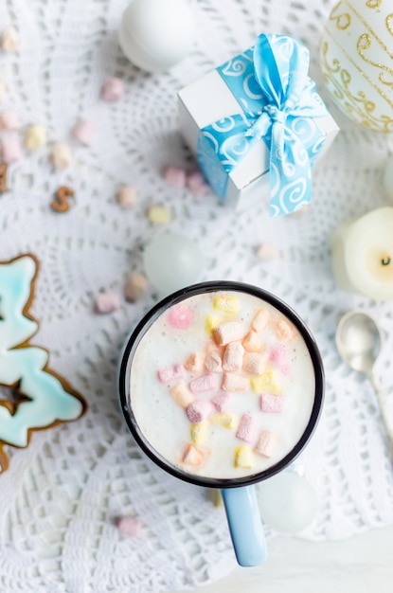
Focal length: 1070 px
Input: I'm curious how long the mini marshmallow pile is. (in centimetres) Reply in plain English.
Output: The actual length of the mini marshmallow pile is close to 6.9 centimeters.
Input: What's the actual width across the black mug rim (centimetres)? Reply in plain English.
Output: The estimated width of the black mug rim is 8.3 centimeters.
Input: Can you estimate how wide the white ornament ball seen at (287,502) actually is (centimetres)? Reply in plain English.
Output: The real width of the white ornament ball seen at (287,502) is roughly 2.7 centimeters.
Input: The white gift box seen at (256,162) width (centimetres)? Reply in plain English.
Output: Side to side, the width of the white gift box seen at (256,162) is about 5.2 centimeters.
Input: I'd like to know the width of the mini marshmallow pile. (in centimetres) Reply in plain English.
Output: The real-world width of the mini marshmallow pile is close to 4.9 centimeters.
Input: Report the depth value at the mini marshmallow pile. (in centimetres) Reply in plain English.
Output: The estimated depth of the mini marshmallow pile from the camera is 43.5 centimeters.
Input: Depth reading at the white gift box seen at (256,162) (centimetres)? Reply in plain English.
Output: Along the camera's viewing axis, the white gift box seen at (256,162) is 45.7 centimeters out.
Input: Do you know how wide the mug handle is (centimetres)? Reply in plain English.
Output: The breadth of the mug handle is about 1.3 centimeters.
